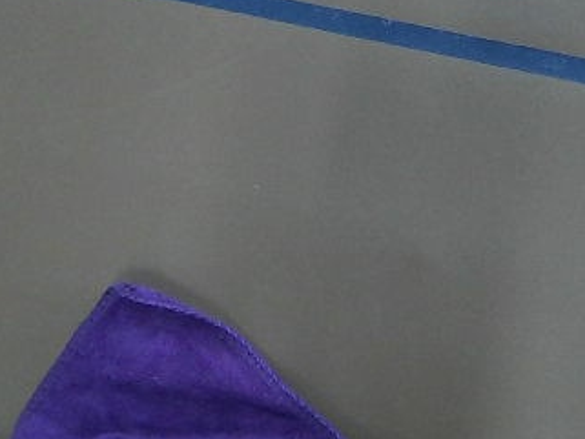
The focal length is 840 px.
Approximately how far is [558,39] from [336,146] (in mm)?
101

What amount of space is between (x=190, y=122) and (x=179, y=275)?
0.066 metres

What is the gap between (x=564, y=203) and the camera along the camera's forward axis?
1.079 ft

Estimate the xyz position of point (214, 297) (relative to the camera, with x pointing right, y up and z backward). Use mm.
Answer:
(-33, -33, -366)

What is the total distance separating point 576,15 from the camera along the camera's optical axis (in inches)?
13.00

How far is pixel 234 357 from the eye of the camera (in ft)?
1.171

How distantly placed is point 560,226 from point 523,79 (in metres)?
0.062

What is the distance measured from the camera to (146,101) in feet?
1.231

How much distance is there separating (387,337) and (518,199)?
7.9 cm

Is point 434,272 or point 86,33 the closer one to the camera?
point 434,272

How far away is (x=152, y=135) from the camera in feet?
1.227

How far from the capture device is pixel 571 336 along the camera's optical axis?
1.072 feet

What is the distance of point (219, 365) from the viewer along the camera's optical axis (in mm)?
358

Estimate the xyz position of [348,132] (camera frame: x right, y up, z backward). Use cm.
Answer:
(2.4, 3.7, -35.2)

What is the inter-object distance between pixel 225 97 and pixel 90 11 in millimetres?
72

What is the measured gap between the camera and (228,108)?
1.200 feet

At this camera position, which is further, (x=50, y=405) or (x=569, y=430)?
(x=50, y=405)

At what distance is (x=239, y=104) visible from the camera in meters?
0.365

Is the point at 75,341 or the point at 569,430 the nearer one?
the point at 569,430

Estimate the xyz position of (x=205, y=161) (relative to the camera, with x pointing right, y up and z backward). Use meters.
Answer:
(-0.037, 0.025, -0.368)

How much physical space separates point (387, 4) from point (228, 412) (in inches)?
7.20
